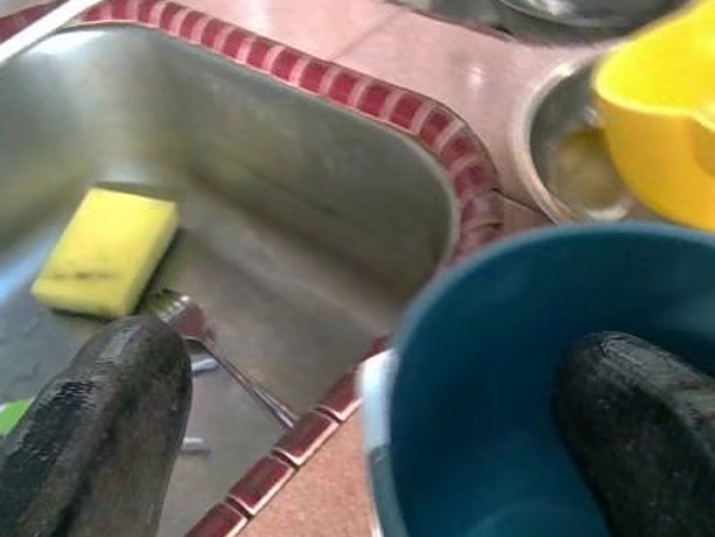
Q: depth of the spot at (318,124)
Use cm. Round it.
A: Close to 35 cm.
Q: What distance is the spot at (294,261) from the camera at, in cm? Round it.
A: 44 cm or so.
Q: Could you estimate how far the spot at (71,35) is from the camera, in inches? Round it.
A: Close to 16 in.
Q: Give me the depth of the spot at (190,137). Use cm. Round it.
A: Estimated at 44 cm.
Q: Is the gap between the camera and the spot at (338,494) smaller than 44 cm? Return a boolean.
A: True
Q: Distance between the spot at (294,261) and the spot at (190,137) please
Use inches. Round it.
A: Looks like 4 in.
